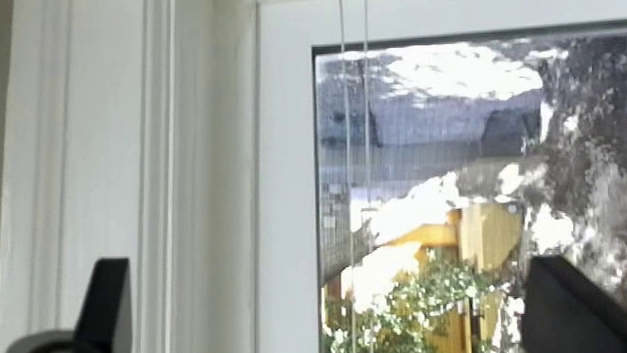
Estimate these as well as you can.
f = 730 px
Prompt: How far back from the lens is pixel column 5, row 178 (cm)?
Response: That's 38.1 cm.

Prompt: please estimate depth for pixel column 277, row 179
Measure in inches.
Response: Estimated at 16.9 in.

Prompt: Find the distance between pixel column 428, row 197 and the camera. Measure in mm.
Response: Pixel column 428, row 197 sits about 426 mm away.

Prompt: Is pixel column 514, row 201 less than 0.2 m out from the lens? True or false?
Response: false

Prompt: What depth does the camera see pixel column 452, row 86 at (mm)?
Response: 430 mm from the camera.

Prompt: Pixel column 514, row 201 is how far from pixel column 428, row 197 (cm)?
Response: Straight line: 4.5 cm.

